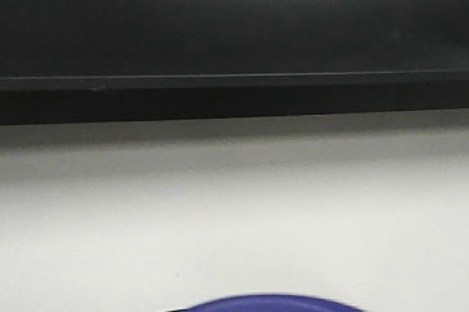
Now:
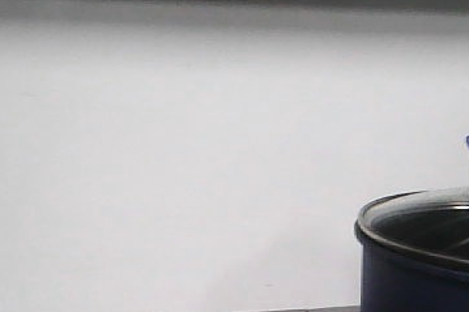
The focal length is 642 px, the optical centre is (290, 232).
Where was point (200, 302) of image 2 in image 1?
out of view
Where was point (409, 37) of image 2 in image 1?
[311, 170]
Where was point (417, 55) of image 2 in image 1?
[322, 191]
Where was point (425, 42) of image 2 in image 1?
[332, 175]
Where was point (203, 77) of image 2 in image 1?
[15, 251]
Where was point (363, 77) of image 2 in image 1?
[252, 225]
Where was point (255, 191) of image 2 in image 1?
out of view
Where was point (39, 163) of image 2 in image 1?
out of view
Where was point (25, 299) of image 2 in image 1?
out of view
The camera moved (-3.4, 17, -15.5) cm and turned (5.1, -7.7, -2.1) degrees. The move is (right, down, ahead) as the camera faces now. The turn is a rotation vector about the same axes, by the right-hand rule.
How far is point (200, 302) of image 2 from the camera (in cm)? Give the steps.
In image 1: out of view, so can't triangulate
Estimated depth ≈ 60.3 cm
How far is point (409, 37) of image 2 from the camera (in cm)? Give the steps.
In image 1: (311, 170)
Lens distortion: small
Corrected for the turn = (311, 170) rotated by (-5.1, 7.7, 2.1) degrees = (399, 229)
Parallax in y = 229 - 37 = 192 px
Pixels from centre = 229 - 232 = -3 px
Depth = (focal length * move down - pixels from centre * move ahead) / parallax = (642 * 17 - (-3) * (-15.5)) / 192 = (10914 - 46.5) / 192 = 10867.5 / 192 = 56.6 cm
